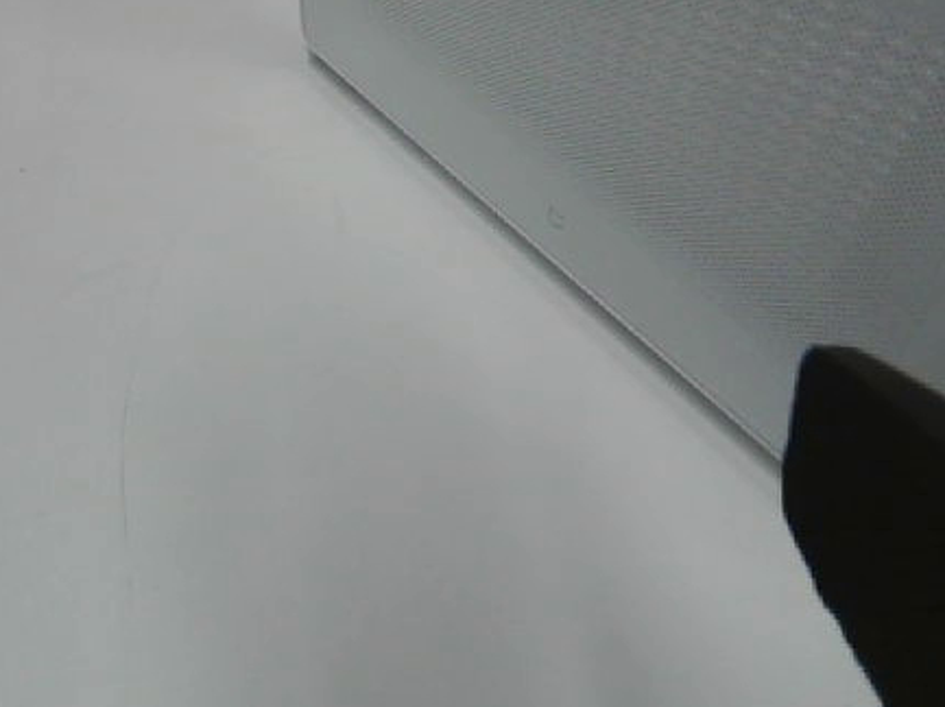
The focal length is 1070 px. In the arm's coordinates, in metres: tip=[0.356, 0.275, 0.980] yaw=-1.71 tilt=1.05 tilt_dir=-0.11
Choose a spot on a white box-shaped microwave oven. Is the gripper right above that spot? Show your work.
White box-shaped microwave oven: pixel (710, 5)
Spot straight below the gripper: below the image
Offset right in the image ≈ 0.099 m
Offset up in the image ≈ 0.195 m
Image right, in the arm's axes = (cos(yaw), sin(yaw)) = (cos(-1.71), sin(-1.71)) = (-0.139, -0.990)
Image up, in the arm's axes = (-sin(yaw), cos(yaw)) = (0.990, -0.139)
Move = offset right × image right + offset up × image up = 0.099 × (-0.139, -0.990) + 0.195 × (0.990, -0.139) = (0.179, -0.125) m
Goal = tip + move = (0.356, 0.275) + (0.179, -0.125) = (0.535, 0.150) m
Length of the move = √(0.179² + (-0.125)²) = 0.218 m
Lined up (within 0.02 m)? 0.218 ≥ 0.02, so no
